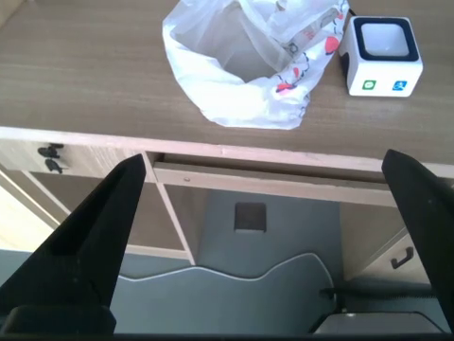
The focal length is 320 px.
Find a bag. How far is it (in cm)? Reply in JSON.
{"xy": [248, 62], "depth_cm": 51.4}
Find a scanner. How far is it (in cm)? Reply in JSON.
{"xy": [385, 57], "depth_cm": 44.2}
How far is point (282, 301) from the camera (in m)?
0.992
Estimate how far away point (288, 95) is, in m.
0.416
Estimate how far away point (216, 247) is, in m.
1.085
